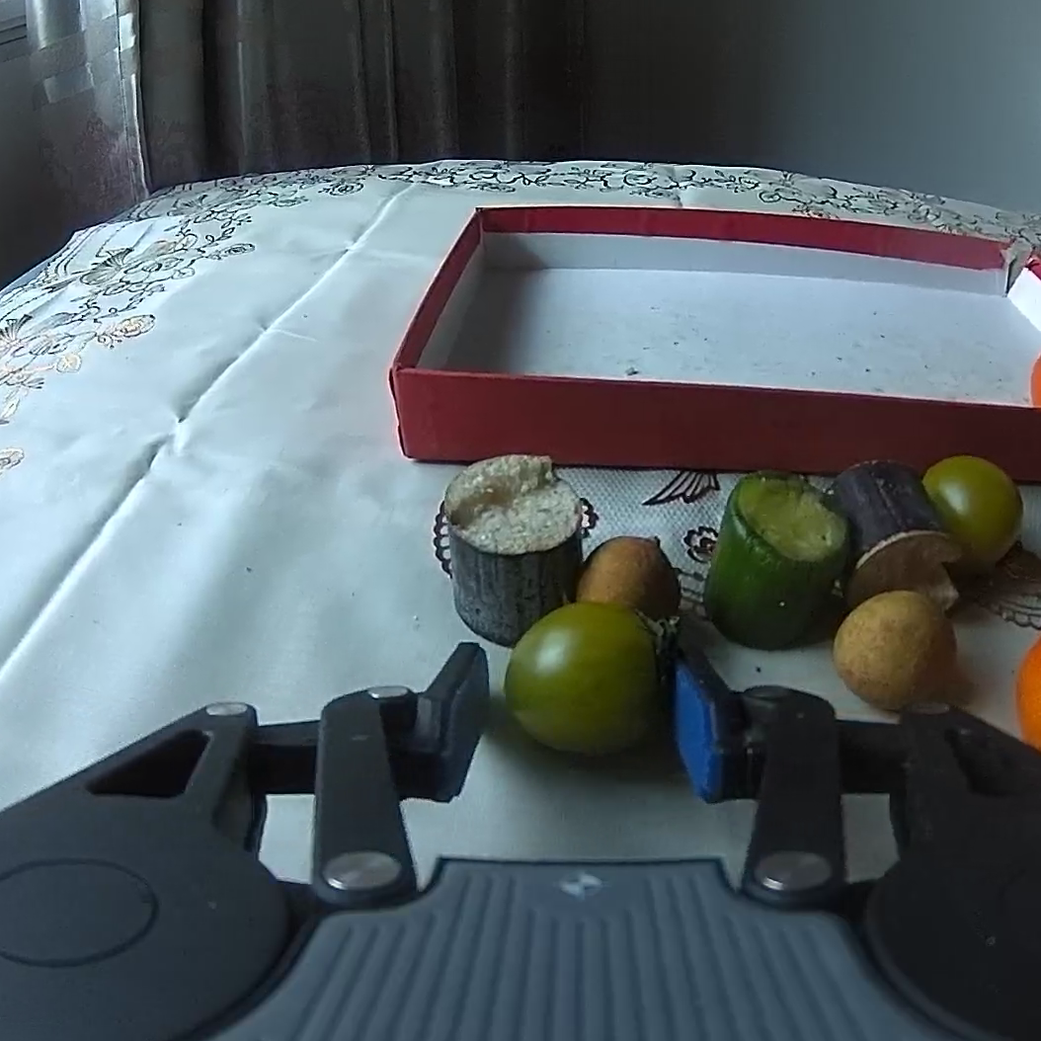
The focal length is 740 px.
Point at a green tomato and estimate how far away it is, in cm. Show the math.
Pixel: (581, 683)
Endpoints: (504, 678), (658, 678)
Span in the image = 658 - 504 = 154 px
True span ≈ 3.2 cm
Depth = focal length × true span / span in the image = 740 × 3.2 / 154 = 15.4 cm
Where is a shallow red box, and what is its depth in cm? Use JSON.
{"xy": [602, 336], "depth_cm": 31.1}
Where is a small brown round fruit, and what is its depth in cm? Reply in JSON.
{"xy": [894, 652], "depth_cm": 15.3}
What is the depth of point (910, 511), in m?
0.176
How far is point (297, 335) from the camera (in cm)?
31.3
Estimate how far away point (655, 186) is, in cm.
52.3
